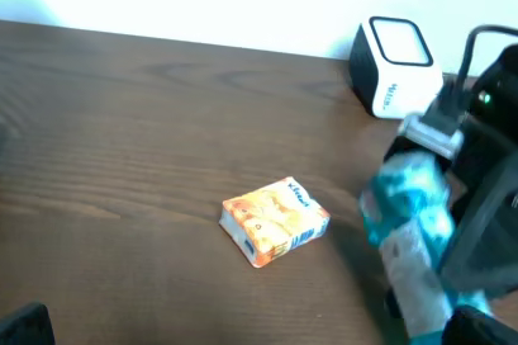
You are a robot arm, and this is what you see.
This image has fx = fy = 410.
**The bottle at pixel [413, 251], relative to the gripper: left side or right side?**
Aligning the TCP with the bottle at pixel [413, 251] requires a shift to the right.

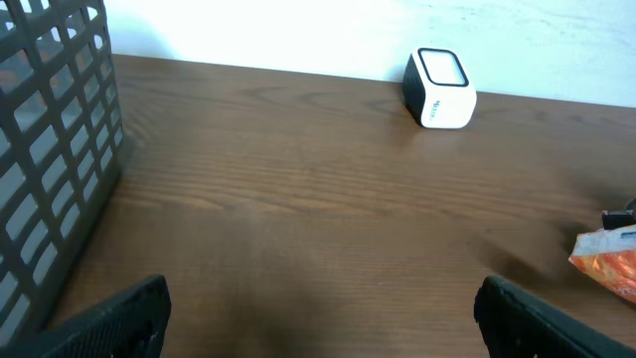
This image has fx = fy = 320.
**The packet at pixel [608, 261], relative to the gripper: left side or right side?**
Aligning the TCP with the packet at pixel [608, 261] requires a shift to the right.

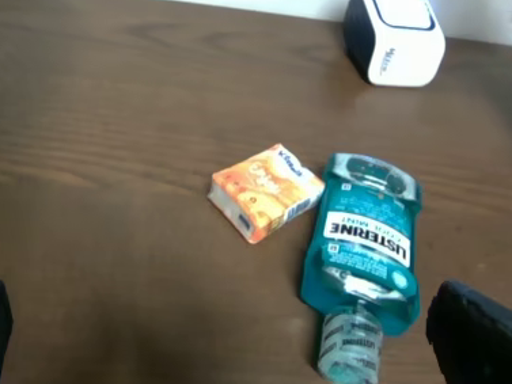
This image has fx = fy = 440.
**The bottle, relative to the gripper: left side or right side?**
Aligning the TCP with the bottle requires a shift to the right.

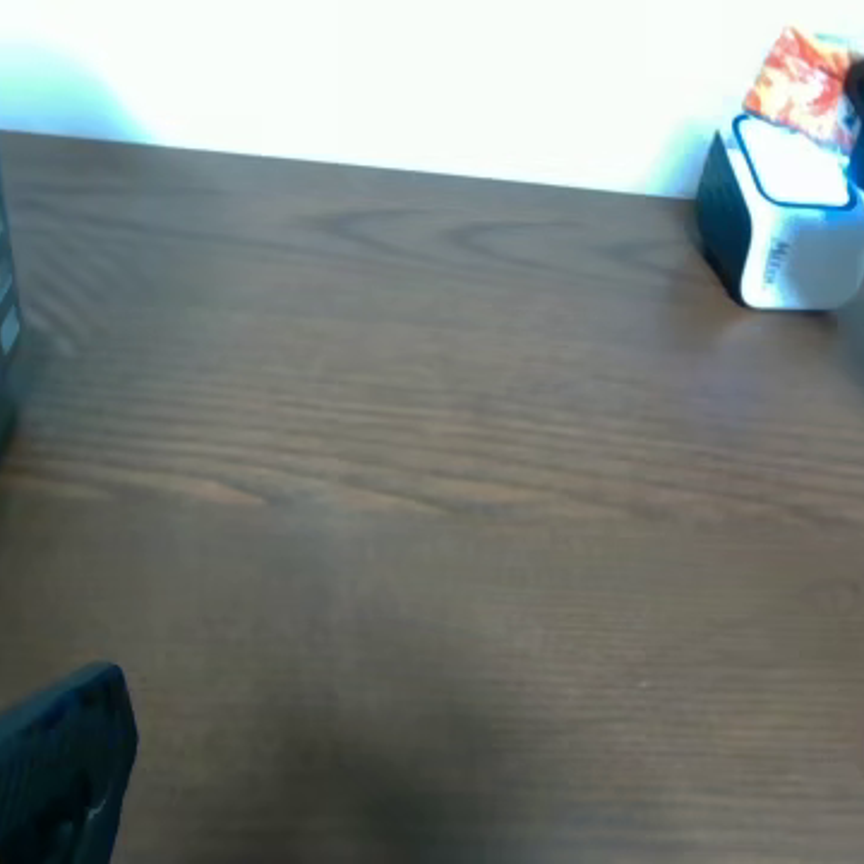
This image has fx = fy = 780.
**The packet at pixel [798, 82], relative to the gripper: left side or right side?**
Aligning the TCP with the packet at pixel [798, 82] requires a shift to the right.

